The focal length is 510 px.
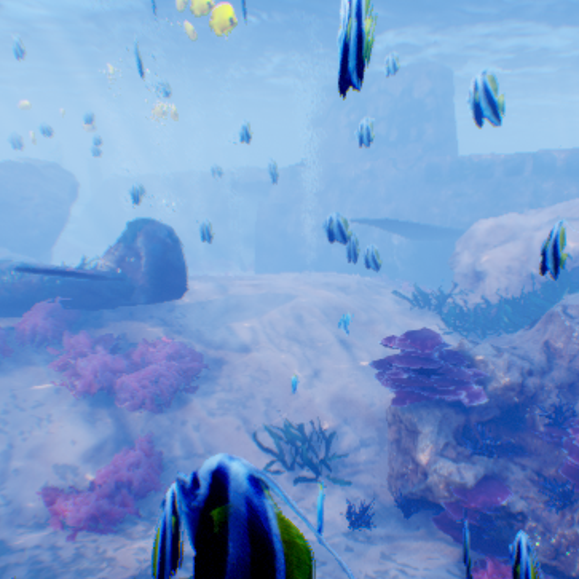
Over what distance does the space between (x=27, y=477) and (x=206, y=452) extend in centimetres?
297

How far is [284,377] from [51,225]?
59.6 ft

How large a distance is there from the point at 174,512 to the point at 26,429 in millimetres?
8970

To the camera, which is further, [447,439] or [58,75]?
[58,75]

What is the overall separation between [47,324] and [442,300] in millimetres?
10093

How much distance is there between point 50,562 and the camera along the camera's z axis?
7069mm

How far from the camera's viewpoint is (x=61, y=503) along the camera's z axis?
833 cm

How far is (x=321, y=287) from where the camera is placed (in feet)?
50.4

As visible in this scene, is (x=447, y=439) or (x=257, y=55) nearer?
(x=447, y=439)

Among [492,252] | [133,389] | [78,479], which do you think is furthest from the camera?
[492,252]

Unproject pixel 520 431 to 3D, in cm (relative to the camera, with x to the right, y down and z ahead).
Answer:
(399, 245, 812)

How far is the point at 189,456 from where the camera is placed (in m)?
9.90

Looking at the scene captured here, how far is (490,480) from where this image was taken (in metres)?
7.03

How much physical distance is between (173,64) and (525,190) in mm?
27003

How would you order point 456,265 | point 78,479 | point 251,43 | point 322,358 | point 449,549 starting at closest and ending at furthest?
point 449,549 → point 78,479 → point 322,358 → point 456,265 → point 251,43

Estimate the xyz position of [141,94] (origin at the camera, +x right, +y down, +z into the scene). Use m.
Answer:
(-13.37, -17.80, 52.70)

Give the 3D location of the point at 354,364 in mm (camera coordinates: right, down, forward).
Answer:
(1610, 1837, 12012)

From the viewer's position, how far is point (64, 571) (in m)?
6.78

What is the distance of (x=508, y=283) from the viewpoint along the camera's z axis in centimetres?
1370

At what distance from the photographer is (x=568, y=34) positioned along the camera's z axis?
86.9 ft

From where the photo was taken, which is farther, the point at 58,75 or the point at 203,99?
the point at 203,99

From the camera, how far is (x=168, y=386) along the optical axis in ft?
35.9

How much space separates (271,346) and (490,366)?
5.46 m
